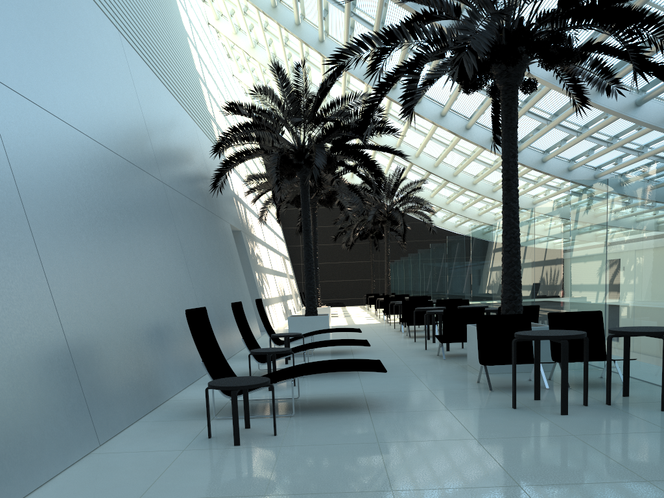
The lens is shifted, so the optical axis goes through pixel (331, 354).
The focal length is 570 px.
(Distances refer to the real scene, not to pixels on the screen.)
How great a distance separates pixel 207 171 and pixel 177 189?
4.12 meters

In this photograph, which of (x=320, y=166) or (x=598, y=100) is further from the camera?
(x=598, y=100)

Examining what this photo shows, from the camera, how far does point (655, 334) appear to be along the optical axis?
542 cm

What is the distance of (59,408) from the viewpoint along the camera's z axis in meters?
4.51

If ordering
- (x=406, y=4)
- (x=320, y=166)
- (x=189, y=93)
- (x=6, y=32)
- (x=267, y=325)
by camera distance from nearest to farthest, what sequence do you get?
(x=6, y=32), (x=267, y=325), (x=320, y=166), (x=406, y=4), (x=189, y=93)

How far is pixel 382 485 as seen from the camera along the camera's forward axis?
375 cm

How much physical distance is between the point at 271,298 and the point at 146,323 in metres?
14.2

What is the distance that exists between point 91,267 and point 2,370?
2173 mm

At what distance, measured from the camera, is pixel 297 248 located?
1509 inches

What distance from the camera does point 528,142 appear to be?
719 inches

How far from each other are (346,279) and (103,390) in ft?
111

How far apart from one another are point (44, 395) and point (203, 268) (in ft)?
22.8

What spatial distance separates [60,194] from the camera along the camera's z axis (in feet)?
18.2

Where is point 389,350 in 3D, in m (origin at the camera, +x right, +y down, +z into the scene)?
(1.17, -0.08, 11.49)

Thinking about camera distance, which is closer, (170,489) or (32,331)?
(170,489)

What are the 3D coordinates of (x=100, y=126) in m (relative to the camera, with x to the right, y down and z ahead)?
(-2.96, -2.91, 7.21)

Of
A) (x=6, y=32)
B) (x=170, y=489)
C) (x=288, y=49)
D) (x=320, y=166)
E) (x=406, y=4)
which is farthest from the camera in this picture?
(x=288, y=49)

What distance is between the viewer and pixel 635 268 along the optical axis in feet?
23.4

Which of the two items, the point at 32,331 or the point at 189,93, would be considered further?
the point at 189,93

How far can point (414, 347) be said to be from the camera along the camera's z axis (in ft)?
39.0

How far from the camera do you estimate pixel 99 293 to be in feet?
19.2

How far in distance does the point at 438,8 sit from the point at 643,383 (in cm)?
576

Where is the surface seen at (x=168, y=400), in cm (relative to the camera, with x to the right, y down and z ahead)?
(-204, 58, 705)
